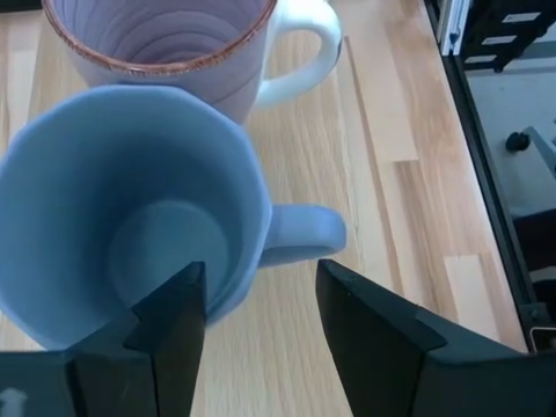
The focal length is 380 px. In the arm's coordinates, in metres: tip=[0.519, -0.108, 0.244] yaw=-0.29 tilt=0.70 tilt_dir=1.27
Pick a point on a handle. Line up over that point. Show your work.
Handle: pixel (308, 233)
Where the gripper would land: (237, 327)
Gap right in the picture ≈ 0.016 m
Gap up in the picture ≈ 0.015 m
Picture right, in the arm's axes = (cos(yaw), sin(yaw)) = (cos(-0.29), sin(-0.29)) = (0.958, -0.286)
Picture up, in the arm's axes = (-sin(yaw), cos(yaw)) = (0.286, 0.958)
Move = gap right × picture right + gap up × picture up = 0.016 × (0.958, -0.286) + 0.015 × (0.286, 0.958) = (0.020, 0.010) m
New position = tip + move = (0.519, -0.108) + (0.020, 0.010) = (0.539, -0.098) m
Distance to move = √(0.020² + 0.010²) = 0.022 m
Lined up to begin with (within 0.02 m)? 0.022 ≥ 0.02, so no
